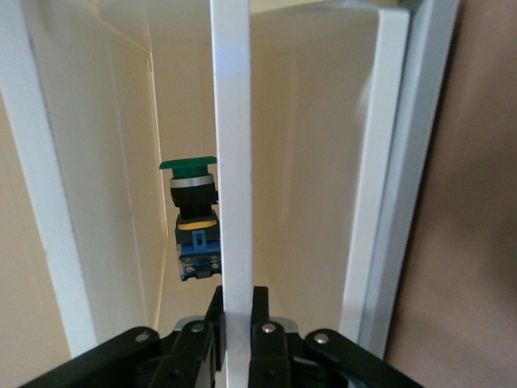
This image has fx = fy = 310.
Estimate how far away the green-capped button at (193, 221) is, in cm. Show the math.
Physical size: about 8.5 cm
Edge pixels: (187, 159), (200, 278)
Apparent size = sqrt((200 - 187)^2 + (278 - 159)^2) = 120 px
Depth = focal length * physical size / apparent size = 310 * 8.5 / 120 = 22.0 cm
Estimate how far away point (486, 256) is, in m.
0.114
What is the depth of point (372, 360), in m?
0.098
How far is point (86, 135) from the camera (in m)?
0.141
